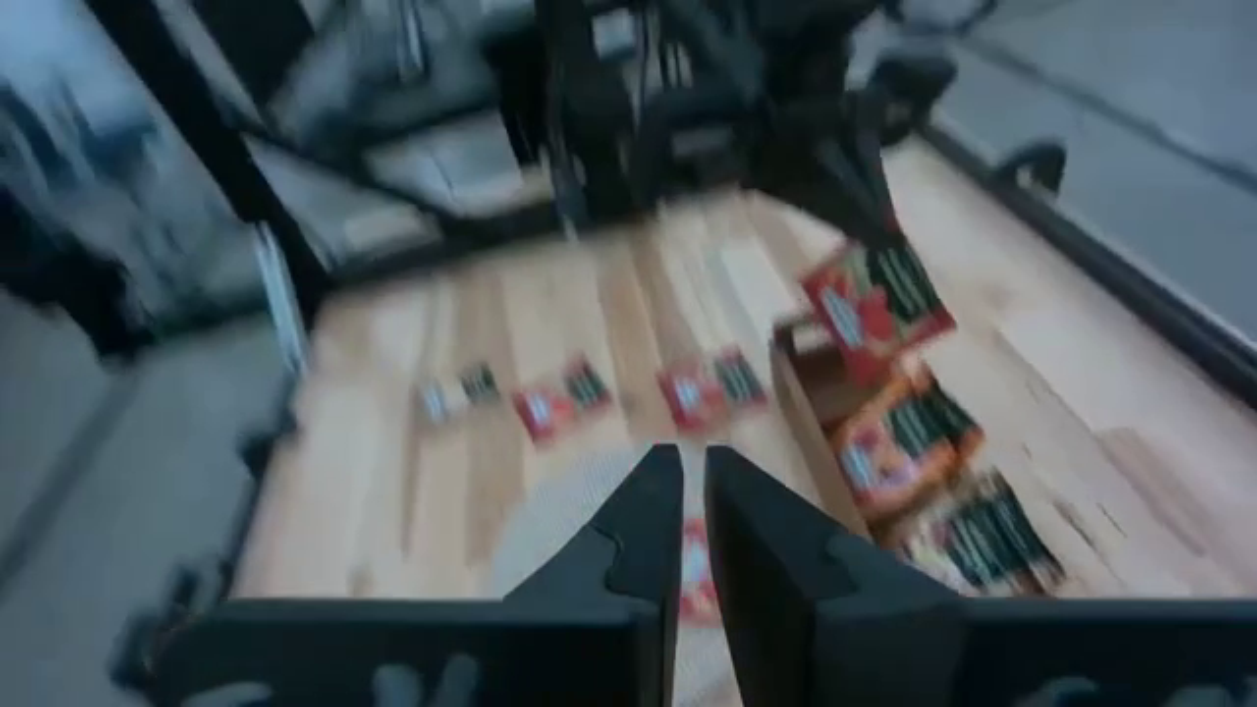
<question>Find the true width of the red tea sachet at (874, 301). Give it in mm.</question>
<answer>57 millimetres</answer>
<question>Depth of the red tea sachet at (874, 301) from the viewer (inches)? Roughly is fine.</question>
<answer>12 inches</answer>
